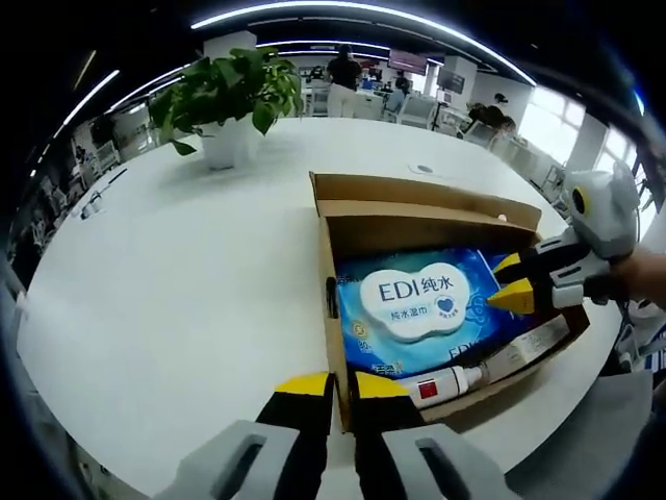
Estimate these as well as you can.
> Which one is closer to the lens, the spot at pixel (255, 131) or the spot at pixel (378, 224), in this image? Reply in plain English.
The spot at pixel (378, 224) sits closer.
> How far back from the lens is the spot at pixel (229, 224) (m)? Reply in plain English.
About 0.296 m.
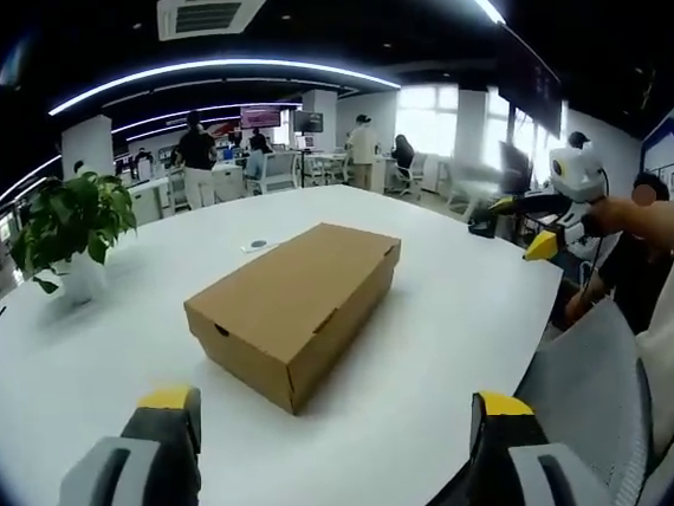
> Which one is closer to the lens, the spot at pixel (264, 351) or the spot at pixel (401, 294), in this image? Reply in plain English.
The spot at pixel (264, 351) sits closer.
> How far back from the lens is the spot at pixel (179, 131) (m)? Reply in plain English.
About 5.015 m.
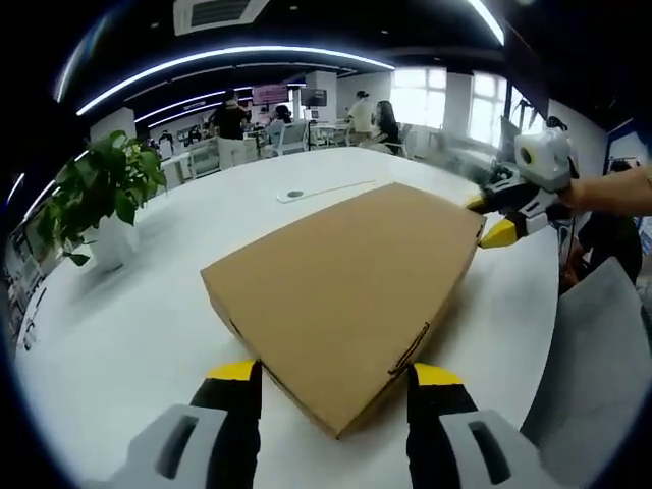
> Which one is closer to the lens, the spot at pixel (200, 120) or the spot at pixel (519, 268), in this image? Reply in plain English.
The spot at pixel (519, 268) sits closer.
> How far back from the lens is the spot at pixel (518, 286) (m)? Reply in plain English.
About 0.258 m.
